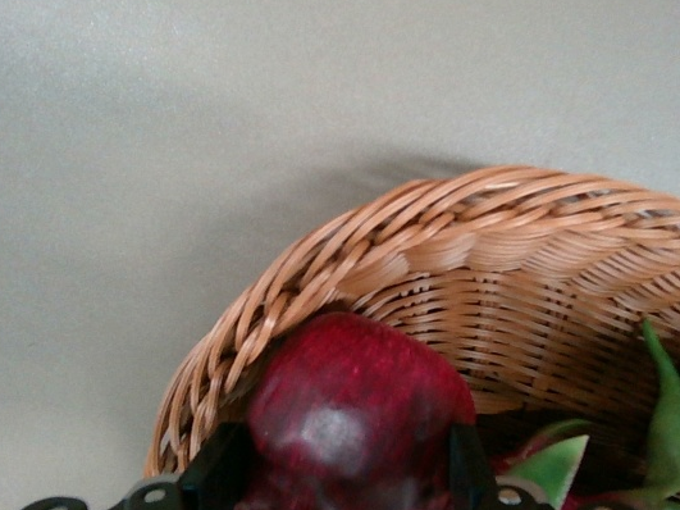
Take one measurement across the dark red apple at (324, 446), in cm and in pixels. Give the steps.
Real size ≈ 5.9 cm
Endpoints: (246, 421), (447, 487)
Size in the image = √((447 - 246)² + (487 - 421)²) = 212 px
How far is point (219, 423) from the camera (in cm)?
15.0
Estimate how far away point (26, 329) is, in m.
0.20
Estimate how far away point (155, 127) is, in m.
0.19
